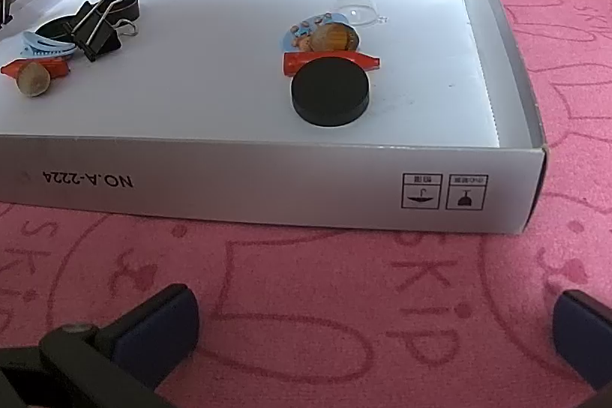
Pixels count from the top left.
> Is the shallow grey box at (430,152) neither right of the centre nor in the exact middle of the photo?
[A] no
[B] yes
A
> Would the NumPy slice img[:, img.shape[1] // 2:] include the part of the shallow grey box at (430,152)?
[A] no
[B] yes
B
